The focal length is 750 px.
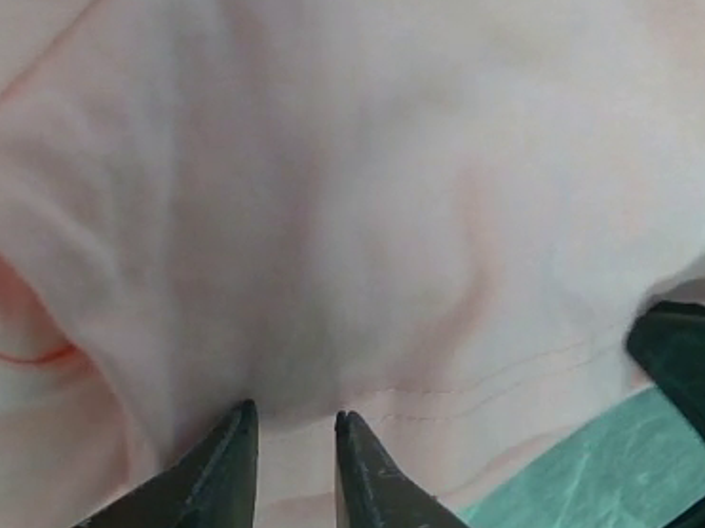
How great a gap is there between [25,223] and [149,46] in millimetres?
30

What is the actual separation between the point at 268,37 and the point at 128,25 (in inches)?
0.89

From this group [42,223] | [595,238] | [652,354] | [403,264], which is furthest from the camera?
[652,354]

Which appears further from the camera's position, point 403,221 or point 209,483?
point 403,221

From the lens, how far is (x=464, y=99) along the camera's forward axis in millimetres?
148

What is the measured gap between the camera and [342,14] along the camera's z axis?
122mm

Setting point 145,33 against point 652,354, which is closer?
point 145,33

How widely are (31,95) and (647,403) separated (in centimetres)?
22.5

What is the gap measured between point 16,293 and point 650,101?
0.146 m

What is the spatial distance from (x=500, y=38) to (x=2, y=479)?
12.4cm

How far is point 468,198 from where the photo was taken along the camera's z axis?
16.0 centimetres

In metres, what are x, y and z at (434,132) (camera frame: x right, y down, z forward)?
(0.016, -0.025, 0.147)

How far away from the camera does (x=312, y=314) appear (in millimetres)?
145

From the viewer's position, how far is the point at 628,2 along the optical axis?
162 mm

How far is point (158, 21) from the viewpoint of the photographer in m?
0.105

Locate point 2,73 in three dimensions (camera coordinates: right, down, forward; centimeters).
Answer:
(-4.5, -2.5, 9.7)

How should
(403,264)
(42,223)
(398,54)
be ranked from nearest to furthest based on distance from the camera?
(42,223), (398,54), (403,264)

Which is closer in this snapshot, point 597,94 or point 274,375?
point 274,375

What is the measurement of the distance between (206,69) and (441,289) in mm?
74

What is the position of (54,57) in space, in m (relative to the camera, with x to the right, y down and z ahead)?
(-0.039, -0.027, 0.098)

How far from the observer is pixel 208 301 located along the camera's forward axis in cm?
12.8

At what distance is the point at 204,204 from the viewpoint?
0.395 feet

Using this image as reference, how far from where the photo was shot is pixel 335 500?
158 millimetres
